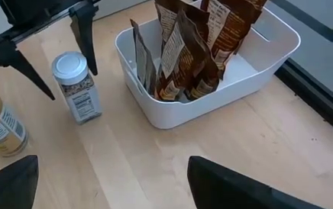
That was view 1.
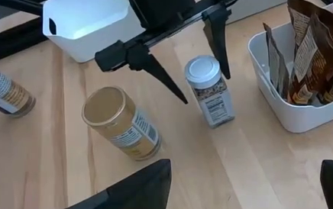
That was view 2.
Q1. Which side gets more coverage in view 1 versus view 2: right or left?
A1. right

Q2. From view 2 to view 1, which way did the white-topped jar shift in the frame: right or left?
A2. left

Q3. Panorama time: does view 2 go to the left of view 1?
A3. yes

